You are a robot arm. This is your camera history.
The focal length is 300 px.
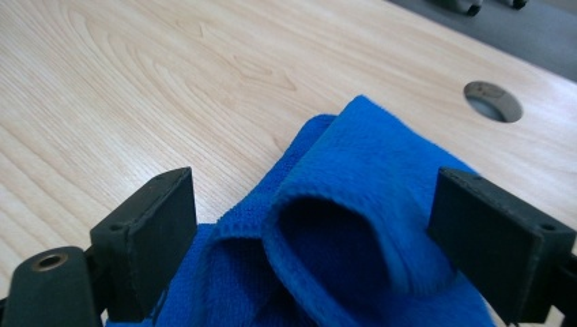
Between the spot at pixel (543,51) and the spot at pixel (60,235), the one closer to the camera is the spot at pixel (60,235).
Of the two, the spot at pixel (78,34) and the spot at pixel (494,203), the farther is the spot at pixel (78,34).
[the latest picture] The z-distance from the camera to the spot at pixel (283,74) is twenty-four centimetres.
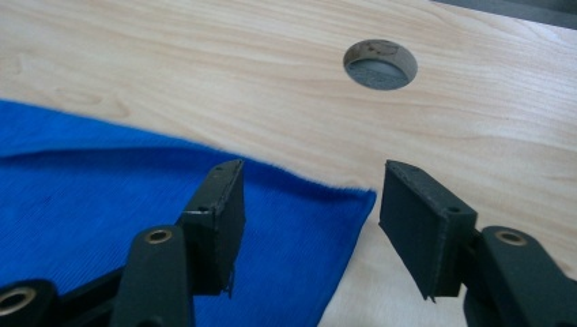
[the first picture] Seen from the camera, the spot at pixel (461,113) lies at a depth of twenty-four centimetres.
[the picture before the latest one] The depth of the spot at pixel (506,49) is one hundred thirty-eight centimetres.
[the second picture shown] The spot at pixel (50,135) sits eighteen centimetres from the camera.
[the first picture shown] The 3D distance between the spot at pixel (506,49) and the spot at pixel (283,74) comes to one hundred sixty-one centimetres.
